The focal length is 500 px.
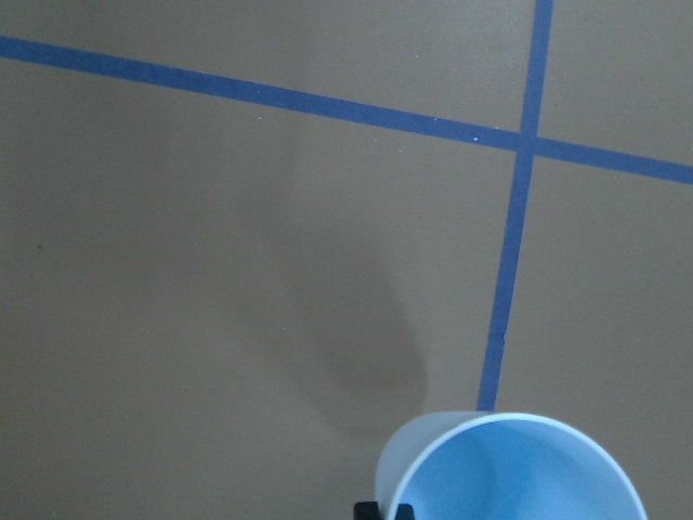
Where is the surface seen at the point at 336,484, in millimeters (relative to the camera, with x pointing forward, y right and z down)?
(261, -5, 116)

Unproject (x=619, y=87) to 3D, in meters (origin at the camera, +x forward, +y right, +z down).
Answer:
(0.275, 0.150, -0.096)

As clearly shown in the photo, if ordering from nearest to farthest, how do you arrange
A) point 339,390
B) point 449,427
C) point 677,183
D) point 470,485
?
point 449,427
point 470,485
point 339,390
point 677,183

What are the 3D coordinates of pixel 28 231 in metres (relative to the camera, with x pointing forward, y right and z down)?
(0.240, -0.152, -0.015)

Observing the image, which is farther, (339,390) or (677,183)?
(677,183)

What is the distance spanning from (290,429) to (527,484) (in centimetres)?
11.5

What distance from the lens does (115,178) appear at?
0.244 metres

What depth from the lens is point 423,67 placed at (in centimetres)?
26.1

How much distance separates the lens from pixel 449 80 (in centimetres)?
26.3

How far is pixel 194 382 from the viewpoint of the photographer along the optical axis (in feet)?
0.824

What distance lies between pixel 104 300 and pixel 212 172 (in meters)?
0.082

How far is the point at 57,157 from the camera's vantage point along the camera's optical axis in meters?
0.240

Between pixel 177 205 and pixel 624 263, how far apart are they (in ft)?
0.791

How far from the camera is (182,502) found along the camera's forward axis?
252mm

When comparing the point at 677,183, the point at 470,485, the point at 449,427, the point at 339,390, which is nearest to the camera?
the point at 449,427

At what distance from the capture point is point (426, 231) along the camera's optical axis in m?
0.264

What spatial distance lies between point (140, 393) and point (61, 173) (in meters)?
0.113

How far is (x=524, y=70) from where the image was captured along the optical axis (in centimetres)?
26.8

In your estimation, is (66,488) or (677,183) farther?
(677,183)

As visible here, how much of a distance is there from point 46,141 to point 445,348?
22.3 cm

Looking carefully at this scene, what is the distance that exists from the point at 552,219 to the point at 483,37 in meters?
0.104

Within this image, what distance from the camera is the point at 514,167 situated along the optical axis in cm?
26.9
